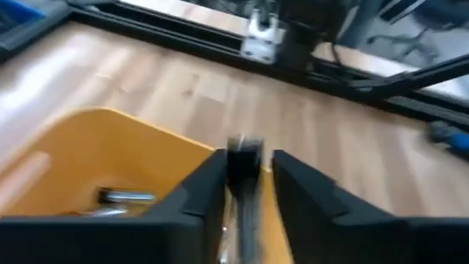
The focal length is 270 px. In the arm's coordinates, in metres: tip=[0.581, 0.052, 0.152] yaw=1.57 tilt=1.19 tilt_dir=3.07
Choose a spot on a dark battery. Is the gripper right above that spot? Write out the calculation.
Dark battery: pixel (245, 173)
Where the gripper would land: (253, 163)
Error right in the image ≈ -0.004 m
Error up in the image ≈ -0.006 m
Image right, in the arm's axes = (cos(yaw), sin(yaw)) = (cos(1.57), sin(1.57)) = (0.001, 1.000)
Image up, in the arm's axes = (-sin(yaw), cos(yaw)) = (-1.000, 0.001)
Move = error right × image right + error up × image up = -0.004 × (0.001, 1.000) + (-0.006) × (-1.000, 0.001) = (0.006, -0.004) m
Target = tip + move = (0.581, 0.052) + (0.006, -0.004) = (0.587, 0.048) m
Distance to move = √(0.006² + (-0.004)²) = 0.007 m
Lined up (within 0.02 m)? 0.007 < 0.02, so yes
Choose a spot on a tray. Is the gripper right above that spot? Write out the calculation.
Tray: pixel (148, 163)
Where the gripper would land: (253, 163)
Error right in the image ≈ -0.060 m
Error up in the image ≈ 0.080 m
Image right, in the arm's axes = (cos(yaw), sin(yaw)) = (cos(1.57), sin(1.57)) = (0.001, 1.000)
Image up, in the arm's axes = (-sin(yaw), cos(yaw)) = (-1.000, 0.001)
Move = error right × image right + error up × image up = -0.060 × (0.001, 1.000) + 0.080 × (-1.000, 0.001) = (-0.080, -0.060) m
Target = tip + move = (0.581, 0.052) + (-0.080, -0.060) = (0.501, -0.008) m
Distance to move = √((-0.080)² + (-0.060)²) = 0.100 m
Lined up (within 0.02 m)? 0.100 ≥ 0.02, so no
